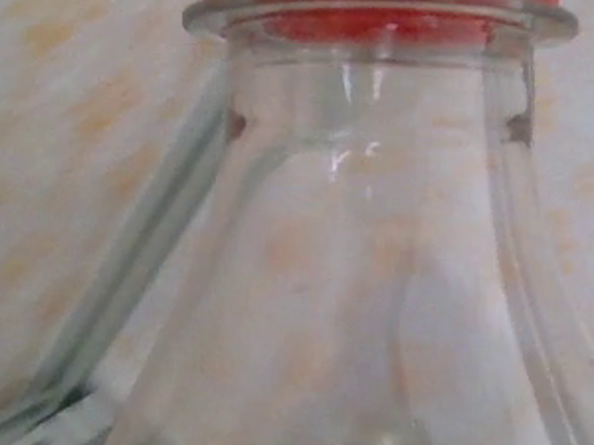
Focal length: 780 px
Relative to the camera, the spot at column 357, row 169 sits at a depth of eight centimetres.
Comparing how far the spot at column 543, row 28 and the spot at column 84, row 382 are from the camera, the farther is the spot at column 84, row 382.
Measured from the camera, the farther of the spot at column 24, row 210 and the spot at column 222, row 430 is the spot at column 24, row 210.
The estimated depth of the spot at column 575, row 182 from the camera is forty-eight centimetres.
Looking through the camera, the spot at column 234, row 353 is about seven centimetres away.
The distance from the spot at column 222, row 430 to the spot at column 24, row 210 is forty-three centimetres.
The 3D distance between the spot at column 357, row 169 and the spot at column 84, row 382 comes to sixty-six centimetres.
